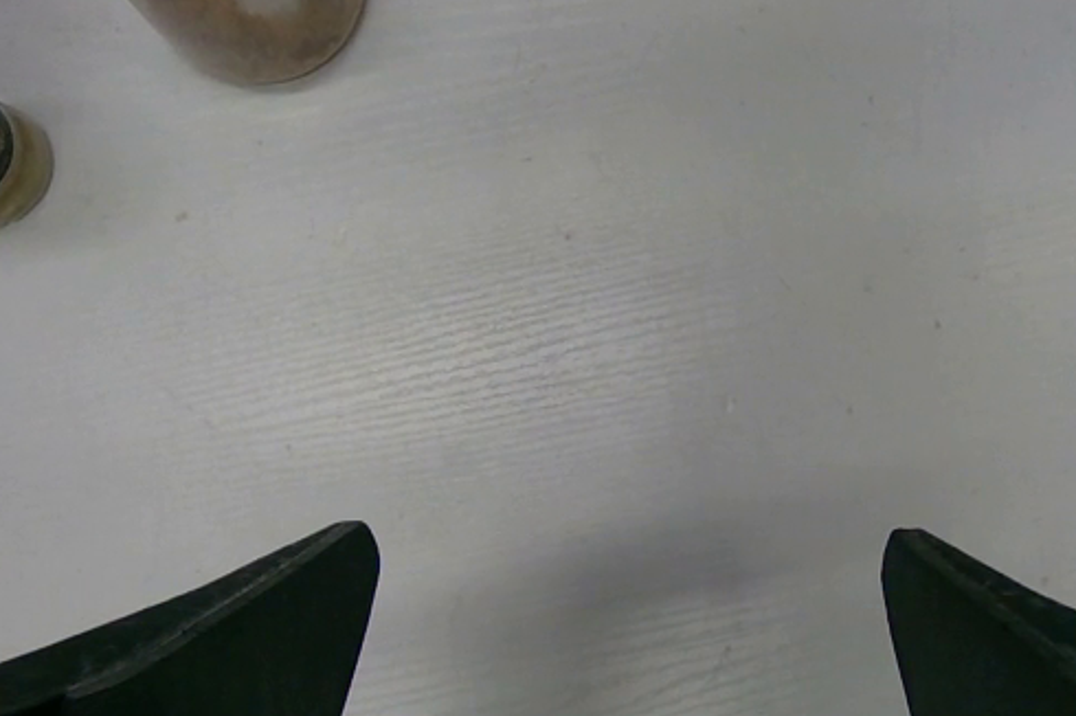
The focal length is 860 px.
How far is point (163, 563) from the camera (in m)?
0.245
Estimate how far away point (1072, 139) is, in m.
0.275
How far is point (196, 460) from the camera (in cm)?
24.7
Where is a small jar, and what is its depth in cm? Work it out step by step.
Location: (7, 148)
Edge pixels: (9, 108), (9, 222)
Apparent size = 222 - 108 = 114 px
Real size ≈ 3.1 cm
Distance from the camera = focal length · real size / apparent size = 860 · 3.1 / 114 = 23.4 cm
